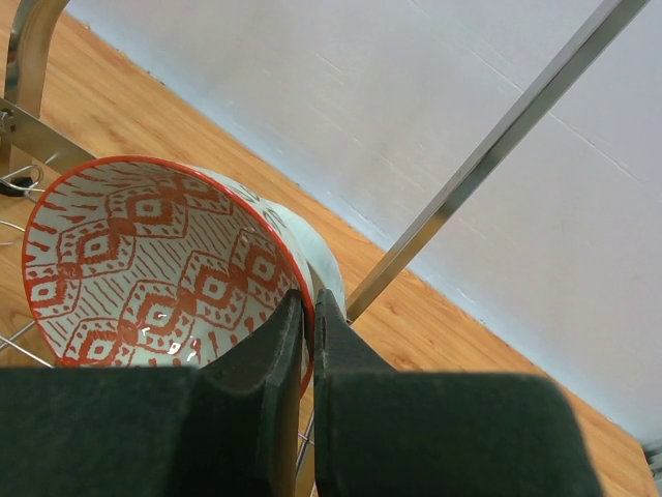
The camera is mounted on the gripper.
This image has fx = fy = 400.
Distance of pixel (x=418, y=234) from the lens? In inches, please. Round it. 9in
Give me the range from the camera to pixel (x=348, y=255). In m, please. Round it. 0.47m
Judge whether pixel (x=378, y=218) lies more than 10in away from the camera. Yes
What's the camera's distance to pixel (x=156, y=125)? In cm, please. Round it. 45cm
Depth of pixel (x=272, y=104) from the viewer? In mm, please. 508mm
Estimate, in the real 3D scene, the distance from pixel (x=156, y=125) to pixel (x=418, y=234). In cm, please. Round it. 35cm
